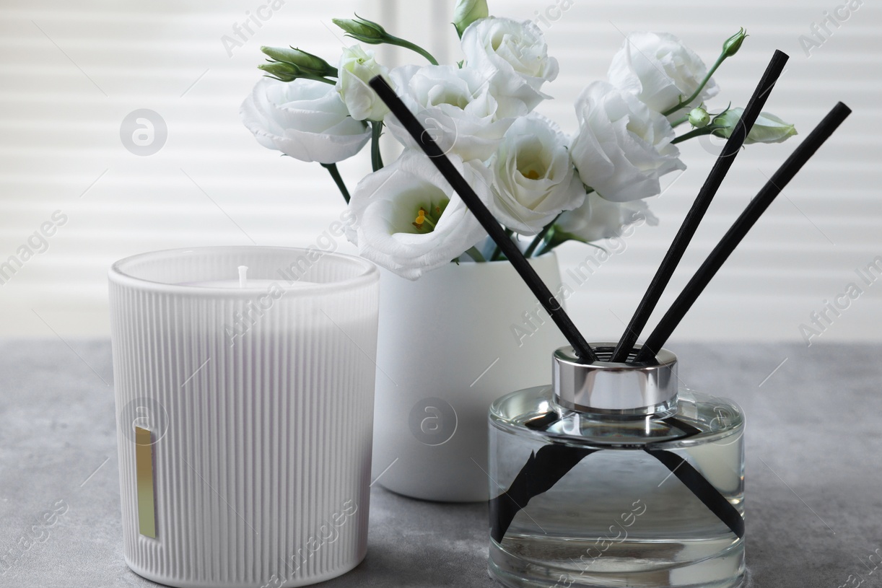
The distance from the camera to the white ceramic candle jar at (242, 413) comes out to 51 centimetres.
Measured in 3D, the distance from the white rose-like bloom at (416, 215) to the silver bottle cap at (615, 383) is 10 centimetres.
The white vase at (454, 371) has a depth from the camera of 59 centimetres.
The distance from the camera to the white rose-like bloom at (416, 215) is 56 centimetres.
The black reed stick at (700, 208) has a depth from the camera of 53 centimetres.
